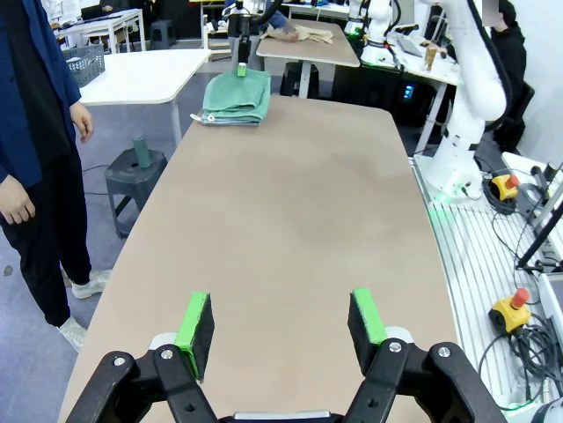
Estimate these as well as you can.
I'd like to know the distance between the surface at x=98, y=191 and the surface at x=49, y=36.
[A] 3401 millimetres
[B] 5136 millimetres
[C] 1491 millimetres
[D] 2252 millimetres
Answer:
C
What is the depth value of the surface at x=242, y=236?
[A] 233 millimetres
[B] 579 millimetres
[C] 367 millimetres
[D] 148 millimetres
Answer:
B
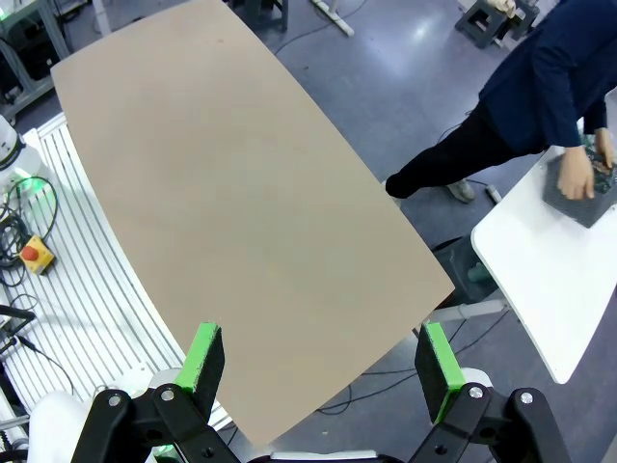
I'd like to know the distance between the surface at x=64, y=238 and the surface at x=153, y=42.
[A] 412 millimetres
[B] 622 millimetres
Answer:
B
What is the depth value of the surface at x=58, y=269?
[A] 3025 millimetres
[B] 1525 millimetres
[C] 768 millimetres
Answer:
C
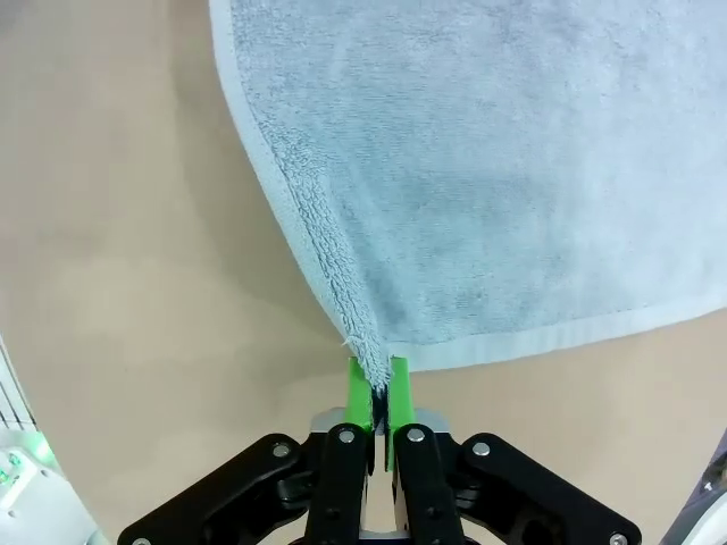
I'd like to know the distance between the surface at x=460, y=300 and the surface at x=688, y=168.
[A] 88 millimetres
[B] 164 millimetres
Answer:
B
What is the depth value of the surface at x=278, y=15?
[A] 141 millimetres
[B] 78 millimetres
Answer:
A
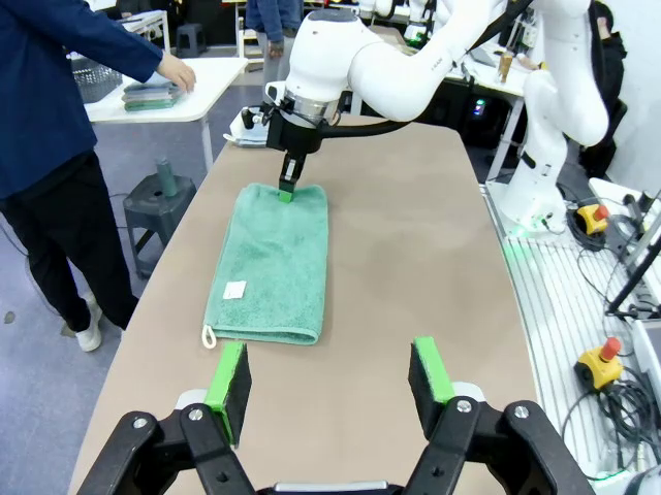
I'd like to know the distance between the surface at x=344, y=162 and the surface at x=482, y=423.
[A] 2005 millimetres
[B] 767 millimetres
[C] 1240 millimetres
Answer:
B
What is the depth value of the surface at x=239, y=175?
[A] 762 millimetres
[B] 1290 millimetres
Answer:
A
